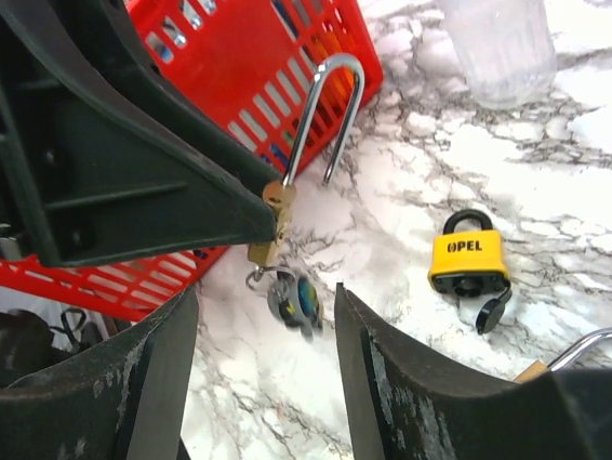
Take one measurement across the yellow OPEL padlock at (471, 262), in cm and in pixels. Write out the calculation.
Actual size ≈ 6.1 cm
Endpoints: (442, 234), (509, 299)
Apparent size = √((509 - 442)² + (299 - 234)²) = 93 px
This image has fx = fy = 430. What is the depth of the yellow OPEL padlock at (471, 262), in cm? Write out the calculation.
Depth = focal length × actual size / apparent size = 430 × 6.1 / 93 = 28.2 cm
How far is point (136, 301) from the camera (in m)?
0.446
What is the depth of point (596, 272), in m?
0.255
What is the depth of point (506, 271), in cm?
26.6
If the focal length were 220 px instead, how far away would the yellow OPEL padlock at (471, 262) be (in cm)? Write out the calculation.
Depth = focal length × actual size / apparent size = 220 × 6.1 / 93 = 14.4 cm
